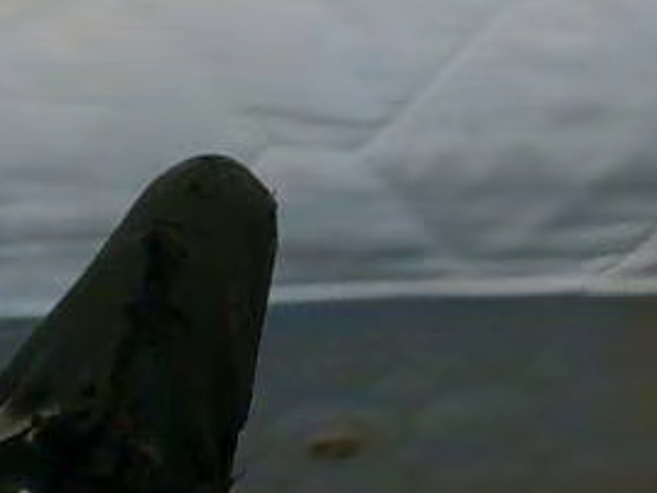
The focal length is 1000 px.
in the picture how much farther away point 653,251 is than point 204,194
(Unit: mm)
~314mm.

Tell me the distance from the viewpoint to point 447,101. (Unit: mm)
~398mm.

When you look at this picture and think about how far things are from the camera, which would you say is nearer, point 57,192 or point 170,239?
Point 170,239.

